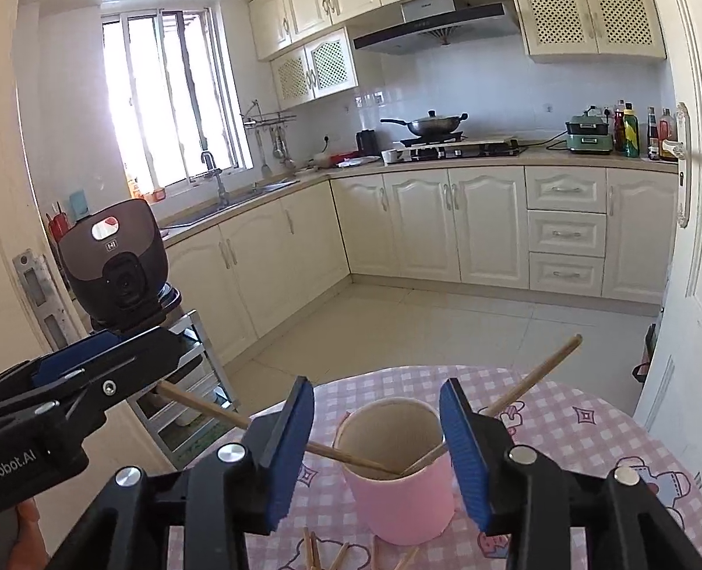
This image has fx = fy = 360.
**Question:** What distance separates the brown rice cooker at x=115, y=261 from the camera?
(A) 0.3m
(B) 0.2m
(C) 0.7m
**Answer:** C

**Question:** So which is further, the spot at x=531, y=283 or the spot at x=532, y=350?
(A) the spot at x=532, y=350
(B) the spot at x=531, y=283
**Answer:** B

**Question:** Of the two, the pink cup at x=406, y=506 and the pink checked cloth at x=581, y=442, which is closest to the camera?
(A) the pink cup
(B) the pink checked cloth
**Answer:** A

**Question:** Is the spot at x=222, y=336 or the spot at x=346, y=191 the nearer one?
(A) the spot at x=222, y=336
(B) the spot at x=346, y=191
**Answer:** A

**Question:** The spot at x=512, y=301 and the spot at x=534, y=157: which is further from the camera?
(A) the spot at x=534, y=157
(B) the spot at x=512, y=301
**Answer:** B

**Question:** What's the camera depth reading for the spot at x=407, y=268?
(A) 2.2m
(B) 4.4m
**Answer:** A

